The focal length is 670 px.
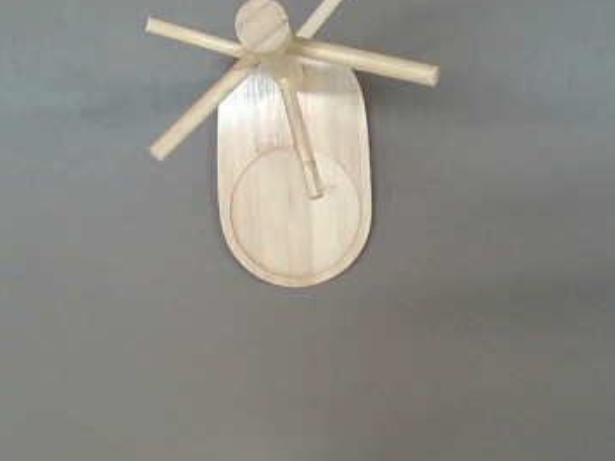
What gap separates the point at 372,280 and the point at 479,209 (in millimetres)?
117

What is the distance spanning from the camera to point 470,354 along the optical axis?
633 mm

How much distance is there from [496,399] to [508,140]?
0.247 meters

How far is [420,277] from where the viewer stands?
62.4 cm

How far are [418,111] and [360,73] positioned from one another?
0.062 metres

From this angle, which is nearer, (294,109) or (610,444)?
(294,109)

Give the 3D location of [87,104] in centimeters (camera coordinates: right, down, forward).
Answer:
(-19.8, -11.3, 60.7)

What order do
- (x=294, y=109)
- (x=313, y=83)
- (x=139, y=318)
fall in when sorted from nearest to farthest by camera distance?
1. (x=294, y=109)
2. (x=313, y=83)
3. (x=139, y=318)

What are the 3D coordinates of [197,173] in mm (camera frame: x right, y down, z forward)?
(-100, -51, 614)

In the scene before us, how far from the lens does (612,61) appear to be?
1.951 ft

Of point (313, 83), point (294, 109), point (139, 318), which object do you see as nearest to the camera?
point (294, 109)

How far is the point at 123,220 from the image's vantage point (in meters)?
0.621

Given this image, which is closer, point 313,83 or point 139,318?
point 313,83

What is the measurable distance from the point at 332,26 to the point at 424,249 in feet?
0.707

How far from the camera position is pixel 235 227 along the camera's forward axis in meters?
0.612

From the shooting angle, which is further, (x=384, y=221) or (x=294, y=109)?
(x=384, y=221)

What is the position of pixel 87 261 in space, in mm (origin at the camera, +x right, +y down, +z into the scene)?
(-207, 29, 626)

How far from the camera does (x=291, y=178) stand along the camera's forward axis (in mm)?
605

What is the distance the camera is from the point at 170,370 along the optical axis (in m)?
0.640

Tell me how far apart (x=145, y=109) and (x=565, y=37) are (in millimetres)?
376

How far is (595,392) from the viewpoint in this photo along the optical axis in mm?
637

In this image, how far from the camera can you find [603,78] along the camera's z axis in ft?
1.958

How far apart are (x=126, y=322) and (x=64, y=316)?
6.0 centimetres
